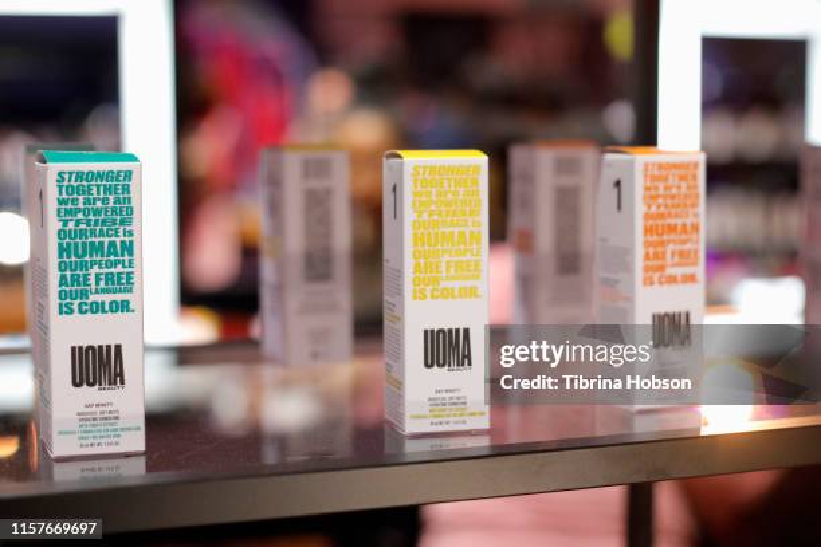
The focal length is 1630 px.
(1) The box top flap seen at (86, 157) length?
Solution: 0.042 metres
